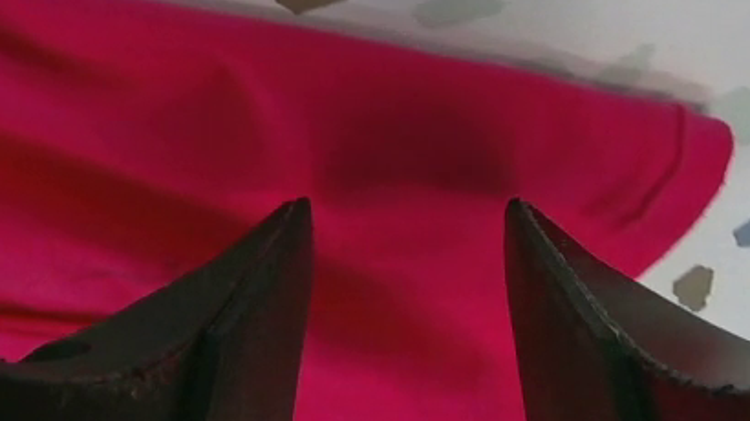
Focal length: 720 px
the red cloth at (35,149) less than 20 centimetres from the end effector fingertips
yes

